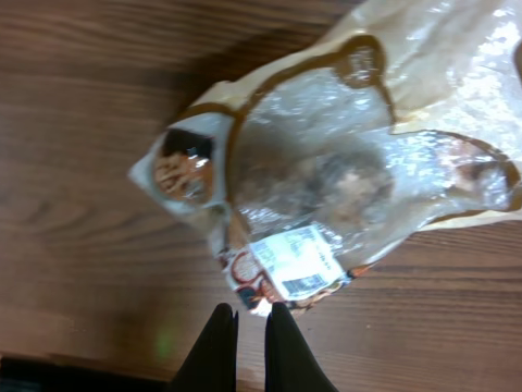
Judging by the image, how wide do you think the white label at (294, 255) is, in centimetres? The true width of the white label at (294, 255) is 3.3 centimetres.
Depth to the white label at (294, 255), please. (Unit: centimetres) The camera is separated from the white label at (294, 255) by 17.9 centimetres.
